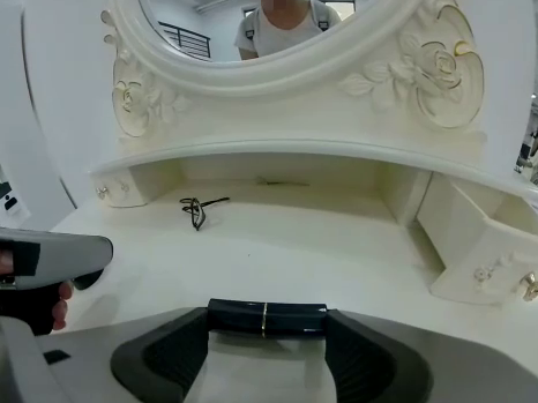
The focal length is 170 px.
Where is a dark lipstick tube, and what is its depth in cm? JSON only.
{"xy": [245, 316], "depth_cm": 8.8}
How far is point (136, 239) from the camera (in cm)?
20.1
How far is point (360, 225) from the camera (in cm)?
18.4
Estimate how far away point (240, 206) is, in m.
0.236
